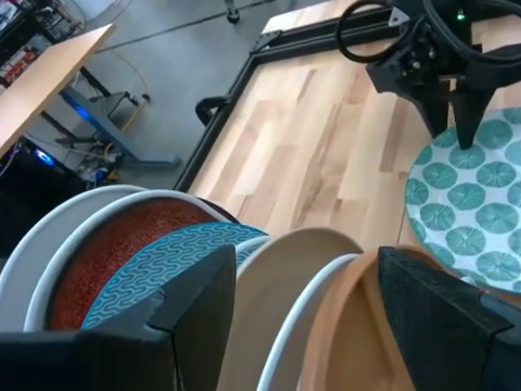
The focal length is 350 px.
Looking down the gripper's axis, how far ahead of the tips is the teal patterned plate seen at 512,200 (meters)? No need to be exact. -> 0.22 m
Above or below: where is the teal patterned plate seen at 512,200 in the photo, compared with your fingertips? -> above
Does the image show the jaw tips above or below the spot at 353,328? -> above
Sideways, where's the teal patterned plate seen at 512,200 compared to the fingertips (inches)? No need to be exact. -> 9 in to the right
